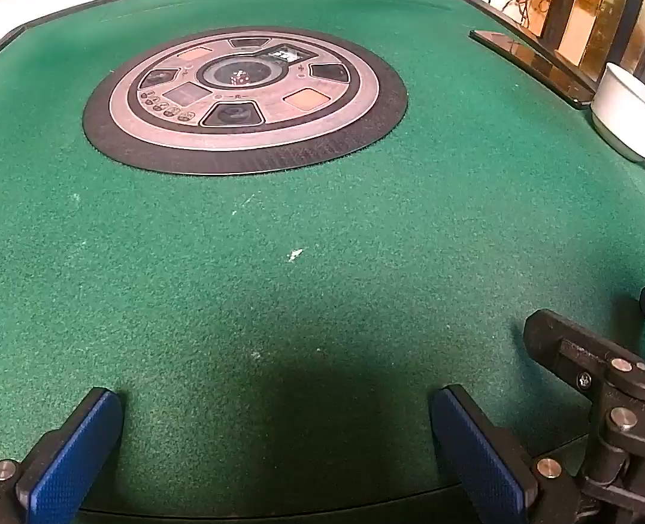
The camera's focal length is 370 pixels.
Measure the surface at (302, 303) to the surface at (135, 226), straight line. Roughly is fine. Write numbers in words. Eighty-three millimetres.
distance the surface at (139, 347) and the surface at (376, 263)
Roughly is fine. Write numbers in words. Ninety-six millimetres.
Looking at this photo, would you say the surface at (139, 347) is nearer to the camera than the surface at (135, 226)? Yes.
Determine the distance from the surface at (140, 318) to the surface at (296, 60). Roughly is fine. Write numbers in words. Two hundred twenty-three millimetres.
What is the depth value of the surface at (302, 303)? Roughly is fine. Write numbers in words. One hundred thirty-four millimetres.
